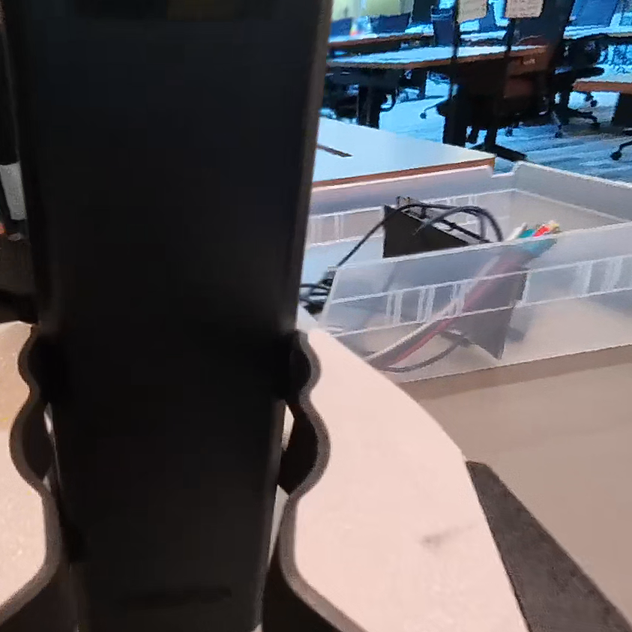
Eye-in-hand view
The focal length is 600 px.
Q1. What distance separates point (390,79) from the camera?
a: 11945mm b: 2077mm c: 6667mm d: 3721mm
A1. d: 3721mm

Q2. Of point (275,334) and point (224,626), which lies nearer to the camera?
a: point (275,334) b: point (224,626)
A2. a: point (275,334)

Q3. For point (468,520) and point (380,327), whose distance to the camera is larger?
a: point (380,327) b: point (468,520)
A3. a: point (380,327)

